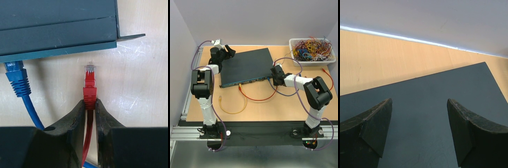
Input: Please estimate how far the blue plug at (16, 75) lies from the bracket ear at (131, 36). (Unit: m)
Output: 0.095 m
Input: Check whether the distance from the camera to the red plastic plug at (90, 84) is below 0.3 m. Return a boolean.
Output: true
Input: Estimate depth: the switch at (52, 38). (Unit: m)
Output: 0.098 m
Input: Length of the straight line joining the flat dark teal metal box at (49, 31) and the red plastic plug at (90, 84)? (Unit: m)
Output: 0.061 m
Input: Work out how far the spot at (41, 89) is from the switch at (52, 38). (Unit: m)
Output: 0.069 m
Input: How far does the camera sit from the flat dark teal metal box at (49, 31)? (Unit: m)
Output: 0.097 m
